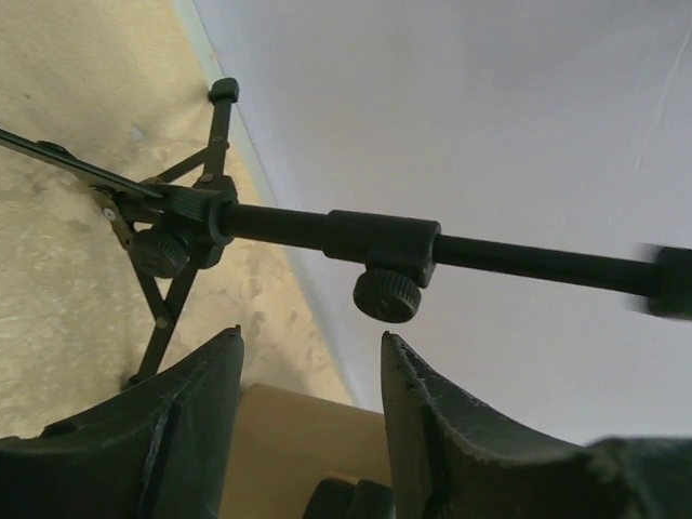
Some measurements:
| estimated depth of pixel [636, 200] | 27 centimetres. |
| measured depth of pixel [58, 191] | 19 centimetres. |
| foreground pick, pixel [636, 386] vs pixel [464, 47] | Pixel [464, 47]. |
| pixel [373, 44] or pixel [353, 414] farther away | Pixel [353, 414]. |
